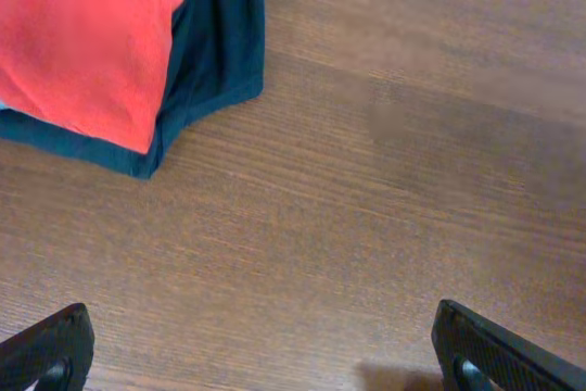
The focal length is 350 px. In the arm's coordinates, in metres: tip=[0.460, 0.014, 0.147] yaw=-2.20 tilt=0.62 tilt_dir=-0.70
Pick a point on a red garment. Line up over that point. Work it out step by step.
Red garment: pixel (65, 58)
Where the gripper would land: (253, 278)
Offset right in the picture ≈ -0.089 m
Offset up in the picture ≈ 0.106 m
Picture right, in the arm's axes = (cos(yaw), sin(yaw)) = (cos(-2.20), sin(-2.20)) = (-0.589, -0.808)
Picture up, in the arm's axes = (-sin(yaw), cos(yaw)) = (0.808, -0.589)
Move = offset right × picture right + offset up × picture up = -0.089 × (-0.589, -0.808) + 0.106 × (0.808, -0.589) = (0.138, 0.009) m
Goal = tip + move = (0.460, 0.014) + (0.138, 0.009) = (0.598, 0.023) m
Length of the move = √(0.138² + 0.009²) = 0.138 m
Already lined up (within 0.02 m)? 0.138 ≥ 0.02, so no
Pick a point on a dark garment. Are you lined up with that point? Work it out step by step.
Dark garment: pixel (217, 50)
Where the gripper would land: (253, 278)
Offset right in the picture ≈ -0.028 m
Offset up in the picture ≈ 0.161 m
Picture right, in the arm's axes = (cos(yaw), sin(yaw)) = (cos(-2.20), sin(-2.20)) = (-0.589, -0.808)
Picture up, in the arm's axes = (-sin(yaw), cos(yaw)) = (0.808, -0.589)
Move = offset right × picture right + offset up × picture up = -0.028 × (-0.589, -0.808) + 0.161 × (0.808, -0.589) = (0.147, -0.072) m
Goal = tip + move = (0.460, 0.014) + (0.147, -0.072) = (0.607, -0.058) m
Length of the move = √(0.147² + (-0.072)²) = 0.164 m
Lined up (within 0.02 m)? 0.164 ≥ 0.02, so no
